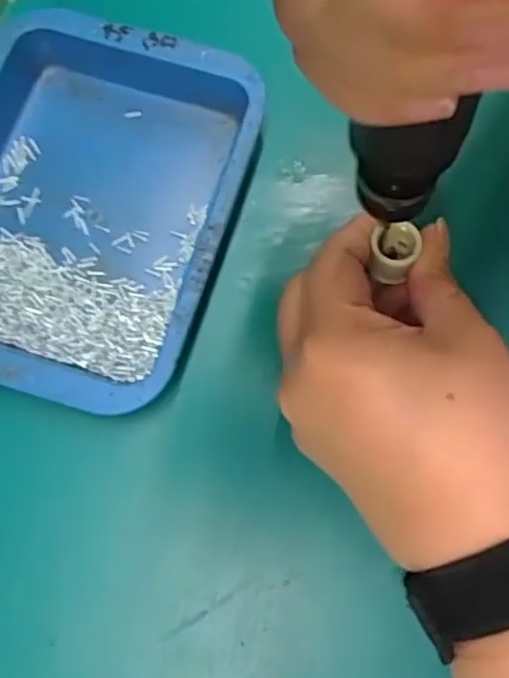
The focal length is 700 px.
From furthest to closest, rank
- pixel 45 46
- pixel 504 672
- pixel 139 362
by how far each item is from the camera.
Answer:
pixel 45 46 → pixel 139 362 → pixel 504 672

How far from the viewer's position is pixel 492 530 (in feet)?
0.643

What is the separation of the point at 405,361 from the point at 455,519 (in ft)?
0.153

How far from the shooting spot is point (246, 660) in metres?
0.567

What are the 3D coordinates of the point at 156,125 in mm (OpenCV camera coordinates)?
(-44, -96, 309)

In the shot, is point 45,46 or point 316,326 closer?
point 316,326

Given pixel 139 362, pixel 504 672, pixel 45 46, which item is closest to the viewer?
pixel 504 672

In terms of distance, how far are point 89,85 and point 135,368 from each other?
0.136 m

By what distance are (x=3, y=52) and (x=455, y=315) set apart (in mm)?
218

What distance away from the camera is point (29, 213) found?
11.69 inches

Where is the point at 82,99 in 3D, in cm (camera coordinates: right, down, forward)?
(-7.8, -10.9, 31.3)

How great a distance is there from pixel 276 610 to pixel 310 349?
431mm

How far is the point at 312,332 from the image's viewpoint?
21.6 centimetres

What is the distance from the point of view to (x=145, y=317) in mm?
282

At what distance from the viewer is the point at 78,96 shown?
313 millimetres

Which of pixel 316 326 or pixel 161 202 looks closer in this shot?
pixel 316 326

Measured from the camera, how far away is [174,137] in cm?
30.7

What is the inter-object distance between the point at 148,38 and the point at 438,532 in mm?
227

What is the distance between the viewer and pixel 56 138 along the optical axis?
0.307 metres

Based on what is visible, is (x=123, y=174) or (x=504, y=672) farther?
(x=123, y=174)

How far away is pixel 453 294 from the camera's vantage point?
9.45 inches

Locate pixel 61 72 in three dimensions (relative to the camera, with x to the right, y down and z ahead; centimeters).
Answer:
(-8.7, -12.2, 31.3)
